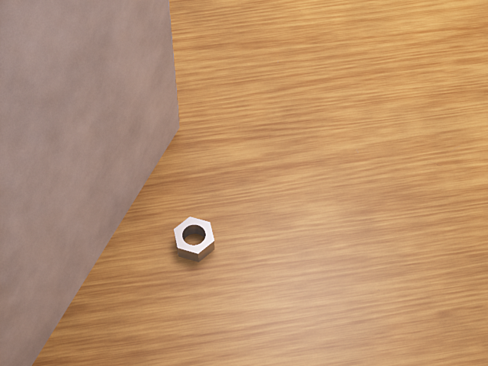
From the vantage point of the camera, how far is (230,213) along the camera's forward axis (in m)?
0.744

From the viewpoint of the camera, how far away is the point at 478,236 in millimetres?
735

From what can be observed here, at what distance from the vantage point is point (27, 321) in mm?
625

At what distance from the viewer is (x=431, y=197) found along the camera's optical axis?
0.756 m

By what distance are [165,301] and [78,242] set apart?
9.1cm

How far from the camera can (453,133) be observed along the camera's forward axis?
0.794 m

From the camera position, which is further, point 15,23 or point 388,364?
point 388,364

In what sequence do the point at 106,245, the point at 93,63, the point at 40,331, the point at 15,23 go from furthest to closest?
the point at 106,245 → the point at 40,331 → the point at 93,63 → the point at 15,23

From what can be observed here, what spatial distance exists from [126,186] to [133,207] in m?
0.034

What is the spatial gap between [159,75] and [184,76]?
5.36 inches

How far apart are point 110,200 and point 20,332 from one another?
5.32 inches

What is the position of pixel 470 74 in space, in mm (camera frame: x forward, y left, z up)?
(833, -229, 110)

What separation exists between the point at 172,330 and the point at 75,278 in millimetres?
91

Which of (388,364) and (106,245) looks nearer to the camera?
(388,364)

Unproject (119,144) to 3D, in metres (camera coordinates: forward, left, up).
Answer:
(0.665, 0.101, 0.031)

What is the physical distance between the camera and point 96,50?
562mm

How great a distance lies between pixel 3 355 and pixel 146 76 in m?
0.241

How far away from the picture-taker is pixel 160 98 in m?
0.714

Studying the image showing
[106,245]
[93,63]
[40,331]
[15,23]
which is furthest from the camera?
[106,245]

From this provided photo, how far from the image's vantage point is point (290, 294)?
703mm

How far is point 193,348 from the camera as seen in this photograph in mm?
676

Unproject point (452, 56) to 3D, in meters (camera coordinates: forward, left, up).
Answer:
(0.845, -0.214, 0.130)
